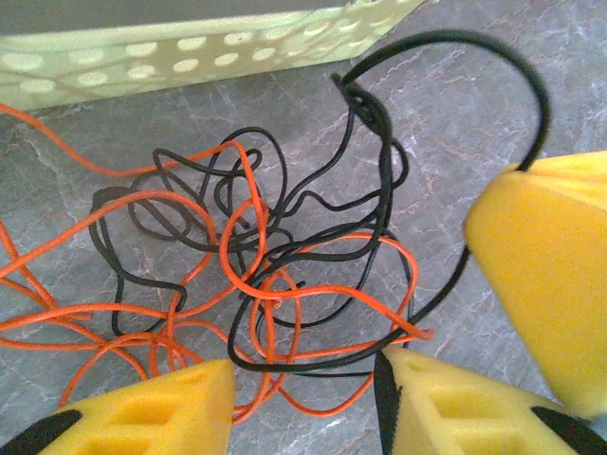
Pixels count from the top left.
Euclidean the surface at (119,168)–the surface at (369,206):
11 centimetres
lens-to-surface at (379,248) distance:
17 centimetres
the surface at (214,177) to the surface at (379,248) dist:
8 centimetres
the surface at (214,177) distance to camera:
15 centimetres
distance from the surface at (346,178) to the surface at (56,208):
11 centimetres
